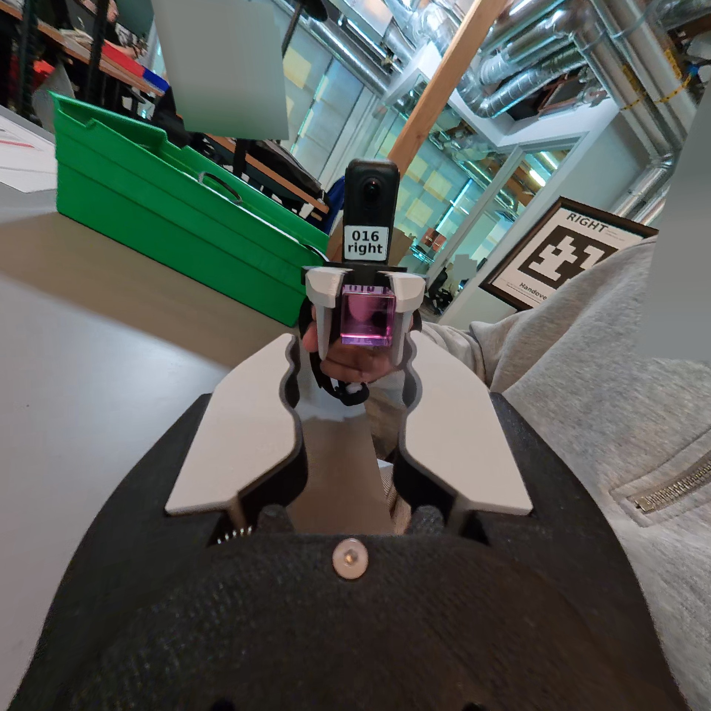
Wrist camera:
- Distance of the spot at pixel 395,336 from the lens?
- about 19.0 cm
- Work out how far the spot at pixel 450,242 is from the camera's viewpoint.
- about 390.0 cm
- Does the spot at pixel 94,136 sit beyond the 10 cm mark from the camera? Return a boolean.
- true
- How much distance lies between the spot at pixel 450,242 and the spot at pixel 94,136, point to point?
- about 412.6 cm
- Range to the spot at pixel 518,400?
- about 27.6 cm
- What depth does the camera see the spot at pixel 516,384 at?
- about 28.7 cm
